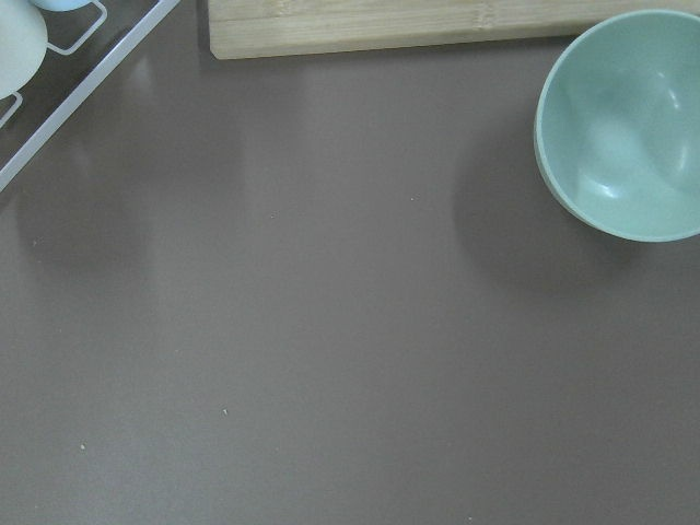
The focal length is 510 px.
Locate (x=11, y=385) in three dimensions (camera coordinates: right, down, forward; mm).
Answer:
(-250, 89, 374)

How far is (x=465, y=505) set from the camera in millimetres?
357

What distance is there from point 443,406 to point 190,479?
18.9 cm

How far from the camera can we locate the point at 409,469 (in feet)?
1.177

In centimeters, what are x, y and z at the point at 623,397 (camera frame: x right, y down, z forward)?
(18.9, 9.1, 35.1)

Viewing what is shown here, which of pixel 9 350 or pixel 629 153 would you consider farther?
pixel 9 350

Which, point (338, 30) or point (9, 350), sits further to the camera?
point (9, 350)

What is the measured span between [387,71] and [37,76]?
0.250 meters

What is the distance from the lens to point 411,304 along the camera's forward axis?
358mm

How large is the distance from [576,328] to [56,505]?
1.303 feet

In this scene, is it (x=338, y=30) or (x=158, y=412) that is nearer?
(x=338, y=30)

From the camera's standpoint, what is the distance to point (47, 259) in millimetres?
372

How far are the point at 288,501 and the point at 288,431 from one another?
0.050 meters

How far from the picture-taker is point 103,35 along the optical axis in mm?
362

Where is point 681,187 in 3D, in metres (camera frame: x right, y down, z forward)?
(0.218, -0.051, 0.334)

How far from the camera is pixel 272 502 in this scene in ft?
1.194

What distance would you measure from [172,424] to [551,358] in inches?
10.78

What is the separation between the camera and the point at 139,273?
0.368 m

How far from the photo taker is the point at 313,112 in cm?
36.1

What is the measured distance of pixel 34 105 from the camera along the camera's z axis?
0.365 meters

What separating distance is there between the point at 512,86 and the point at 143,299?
0.302 metres
